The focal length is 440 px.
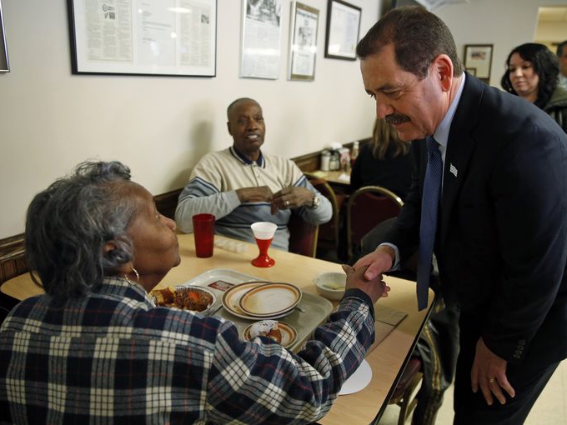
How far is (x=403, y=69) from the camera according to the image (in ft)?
3.34

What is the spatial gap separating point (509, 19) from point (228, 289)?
17.6 ft

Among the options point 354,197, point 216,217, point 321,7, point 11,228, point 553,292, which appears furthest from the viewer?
point 321,7

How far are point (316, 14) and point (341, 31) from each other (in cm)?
48

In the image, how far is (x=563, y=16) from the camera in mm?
7656

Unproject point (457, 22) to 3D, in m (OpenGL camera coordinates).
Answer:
(2.17, 2.37, -5.43)

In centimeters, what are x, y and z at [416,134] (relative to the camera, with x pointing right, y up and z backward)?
(35, 21, -116)

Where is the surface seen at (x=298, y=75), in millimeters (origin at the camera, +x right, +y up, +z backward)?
(103, 963, -3094)

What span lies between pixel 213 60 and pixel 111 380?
6.27ft

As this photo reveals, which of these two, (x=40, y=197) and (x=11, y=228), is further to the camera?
(x=11, y=228)

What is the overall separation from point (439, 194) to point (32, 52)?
1.43 meters

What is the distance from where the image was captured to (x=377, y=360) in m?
1.11

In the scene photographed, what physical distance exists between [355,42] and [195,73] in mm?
2158

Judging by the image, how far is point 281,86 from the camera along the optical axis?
2.97 metres

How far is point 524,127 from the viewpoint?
3.22ft

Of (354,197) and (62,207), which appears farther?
(354,197)

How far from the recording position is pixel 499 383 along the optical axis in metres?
1.20

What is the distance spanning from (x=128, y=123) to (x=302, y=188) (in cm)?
83

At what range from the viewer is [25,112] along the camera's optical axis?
157 cm

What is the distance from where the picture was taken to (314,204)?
2187 mm

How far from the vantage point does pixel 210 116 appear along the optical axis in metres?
2.41

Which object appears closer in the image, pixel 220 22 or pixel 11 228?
pixel 11 228

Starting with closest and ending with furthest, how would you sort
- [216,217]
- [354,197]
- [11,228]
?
[11,228] < [216,217] < [354,197]
